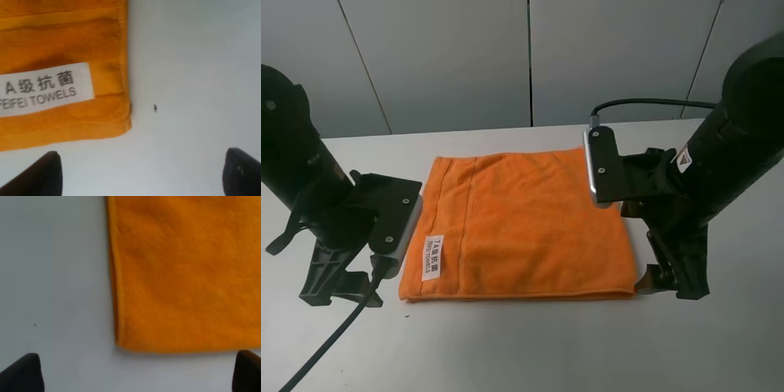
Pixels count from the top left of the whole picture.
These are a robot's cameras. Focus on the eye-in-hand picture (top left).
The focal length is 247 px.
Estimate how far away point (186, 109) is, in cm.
20.3
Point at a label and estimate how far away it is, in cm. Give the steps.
Pixel: (41, 87)
Opposite edges: (41, 69), (47, 108)
Size in the image = sqrt((47 - 41)**2 + (108 - 69)**2) = 39 px
Physical size ~ 3.0 cm
Distance = focal length * physical size / size in the image = 247 * 3.0 / 39 = 19.0 cm
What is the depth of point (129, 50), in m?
0.19
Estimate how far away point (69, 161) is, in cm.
21.0
